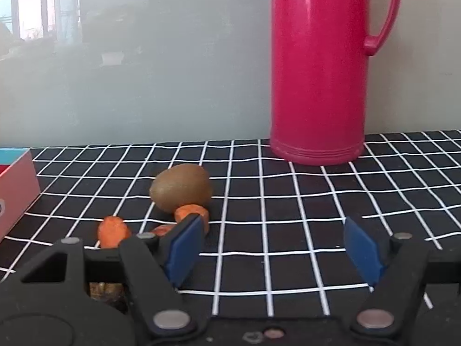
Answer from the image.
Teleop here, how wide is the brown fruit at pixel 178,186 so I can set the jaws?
3.9 centimetres, roughly.
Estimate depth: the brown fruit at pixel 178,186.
Its depth is about 31.5 centimetres.
